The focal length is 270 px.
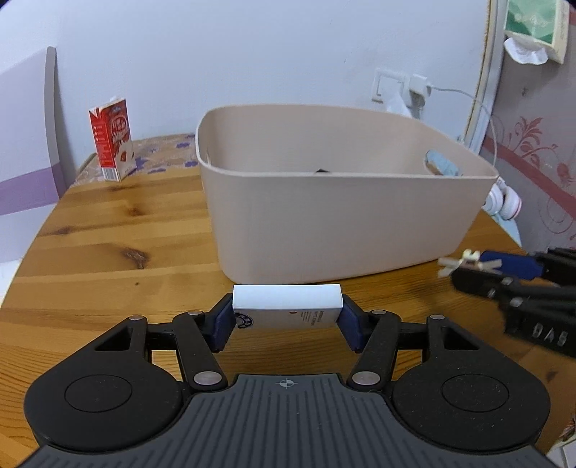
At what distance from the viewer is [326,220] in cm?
17.9

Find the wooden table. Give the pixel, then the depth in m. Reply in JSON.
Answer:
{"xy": [118, 252], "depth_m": 0.255}

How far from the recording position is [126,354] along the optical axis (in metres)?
0.064

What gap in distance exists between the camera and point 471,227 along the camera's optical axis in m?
0.343

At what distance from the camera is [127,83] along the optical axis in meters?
0.448

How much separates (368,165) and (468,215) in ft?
0.627

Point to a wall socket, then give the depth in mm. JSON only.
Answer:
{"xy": [395, 88], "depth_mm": 580}

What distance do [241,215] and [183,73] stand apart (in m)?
0.498

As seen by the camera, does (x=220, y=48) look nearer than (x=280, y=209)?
No

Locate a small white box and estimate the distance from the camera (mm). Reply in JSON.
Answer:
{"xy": [286, 297], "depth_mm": 136}

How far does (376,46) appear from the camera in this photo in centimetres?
50.4

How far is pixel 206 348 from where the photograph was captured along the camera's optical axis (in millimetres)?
75

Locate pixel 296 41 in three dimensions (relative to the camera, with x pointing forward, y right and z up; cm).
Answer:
(47.8, 2.1, 42.7)

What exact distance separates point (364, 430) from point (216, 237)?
175 mm

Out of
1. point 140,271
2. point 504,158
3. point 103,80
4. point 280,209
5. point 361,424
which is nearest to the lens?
point 361,424

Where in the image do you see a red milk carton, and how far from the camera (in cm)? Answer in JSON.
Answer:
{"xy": [113, 140], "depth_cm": 33.5}

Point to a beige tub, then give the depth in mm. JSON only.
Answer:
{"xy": [341, 223], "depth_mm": 183}

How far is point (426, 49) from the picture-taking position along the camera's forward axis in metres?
0.515

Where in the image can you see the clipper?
[467, 257]

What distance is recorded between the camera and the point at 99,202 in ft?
1.069

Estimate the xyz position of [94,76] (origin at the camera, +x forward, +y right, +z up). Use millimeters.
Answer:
(408, -438, 362)

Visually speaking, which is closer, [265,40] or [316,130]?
[316,130]
